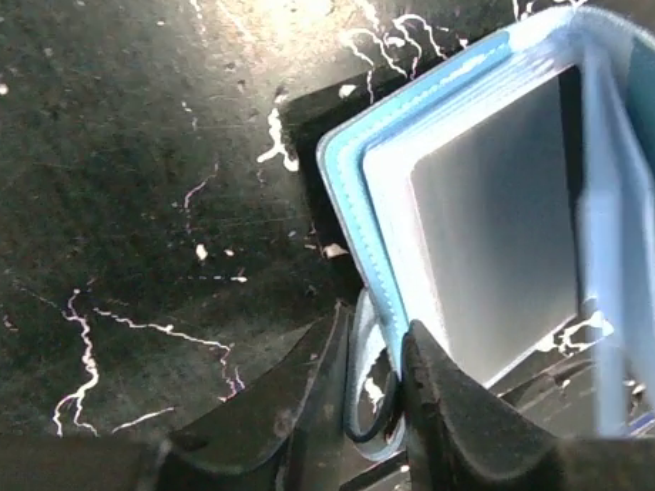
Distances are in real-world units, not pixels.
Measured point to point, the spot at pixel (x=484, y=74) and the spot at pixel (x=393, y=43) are 0.024 m apart.
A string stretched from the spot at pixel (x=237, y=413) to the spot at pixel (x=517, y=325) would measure 0.132 m.
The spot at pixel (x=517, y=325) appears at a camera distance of 0.196 m.
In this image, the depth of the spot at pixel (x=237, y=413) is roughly 0.087 m.
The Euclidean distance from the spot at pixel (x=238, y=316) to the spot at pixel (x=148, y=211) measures 0.039 m.
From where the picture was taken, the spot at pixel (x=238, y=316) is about 0.162 m away.
